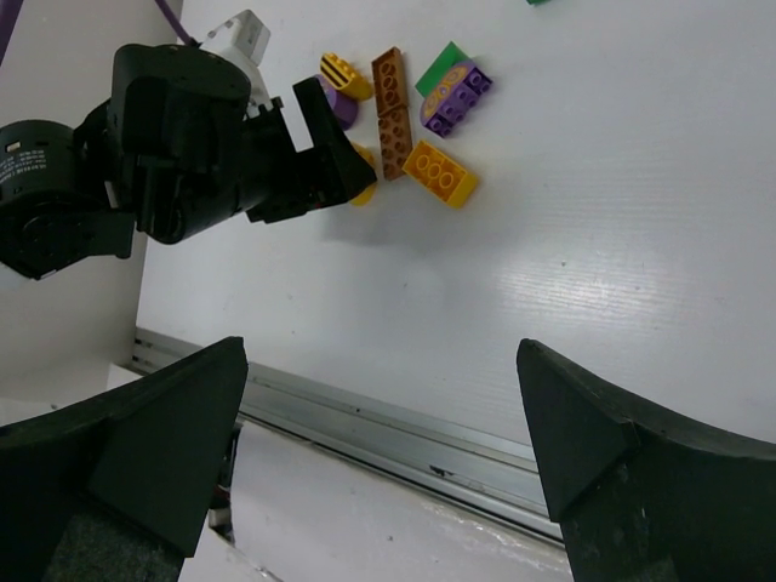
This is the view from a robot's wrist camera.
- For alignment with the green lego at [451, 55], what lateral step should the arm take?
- The horizontal offset in the image from the tool tip to the green lego at [451, 55] is 4.7 cm right.
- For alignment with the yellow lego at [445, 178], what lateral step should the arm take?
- The horizontal offset in the image from the tool tip to the yellow lego at [445, 178] is 4.3 cm right.
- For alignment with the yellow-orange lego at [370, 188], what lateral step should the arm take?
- The horizontal offset in the image from the tool tip to the yellow-orange lego at [370, 188] is 2.4 cm left.
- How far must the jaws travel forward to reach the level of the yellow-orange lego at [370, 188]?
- Depth-wise, along the approach, the yellow-orange lego at [370, 188] lies in front of the fingers by 29.2 cm.
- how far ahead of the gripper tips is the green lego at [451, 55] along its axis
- The forward offset of the green lego at [451, 55] from the gripper's fingertips along the gripper's axis is 31.8 cm.
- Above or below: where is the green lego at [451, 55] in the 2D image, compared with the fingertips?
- The green lego at [451, 55] appears above the fingertips in the 2D image.
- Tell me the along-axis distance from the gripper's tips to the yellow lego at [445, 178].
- The forward distance from the fingertips along the approach axis to the yellow lego at [445, 178] is 24.4 cm.
